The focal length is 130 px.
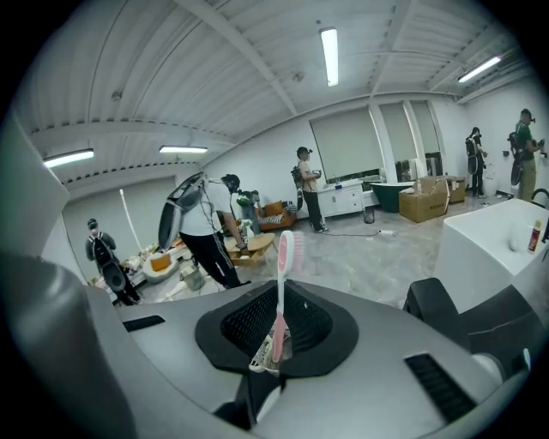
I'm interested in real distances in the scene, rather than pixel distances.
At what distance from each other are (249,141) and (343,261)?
12.202 feet

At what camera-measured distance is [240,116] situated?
2.336 meters

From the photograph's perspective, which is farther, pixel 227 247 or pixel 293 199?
pixel 293 199

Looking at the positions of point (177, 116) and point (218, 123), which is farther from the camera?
point (218, 123)

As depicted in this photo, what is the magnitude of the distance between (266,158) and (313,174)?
5.887 ft

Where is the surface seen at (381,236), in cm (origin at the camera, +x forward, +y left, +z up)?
(166.2, -150.1, -26.5)

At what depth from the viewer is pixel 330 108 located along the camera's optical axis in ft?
8.059

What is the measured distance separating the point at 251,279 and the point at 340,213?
2.209 metres

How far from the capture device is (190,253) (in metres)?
3.067

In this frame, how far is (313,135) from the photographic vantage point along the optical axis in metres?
2.832

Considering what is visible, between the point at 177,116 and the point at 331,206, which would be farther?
the point at 331,206

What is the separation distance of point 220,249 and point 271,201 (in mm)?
2662

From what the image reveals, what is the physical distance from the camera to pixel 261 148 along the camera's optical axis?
130.56 inches

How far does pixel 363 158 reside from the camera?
267.5 centimetres

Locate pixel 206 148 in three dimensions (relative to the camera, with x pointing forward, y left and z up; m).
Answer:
(2.667, 1.823, 1.699)

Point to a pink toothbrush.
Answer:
(280, 291)

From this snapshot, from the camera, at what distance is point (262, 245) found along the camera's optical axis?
1577 millimetres

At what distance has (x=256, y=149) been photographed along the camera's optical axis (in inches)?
132.54
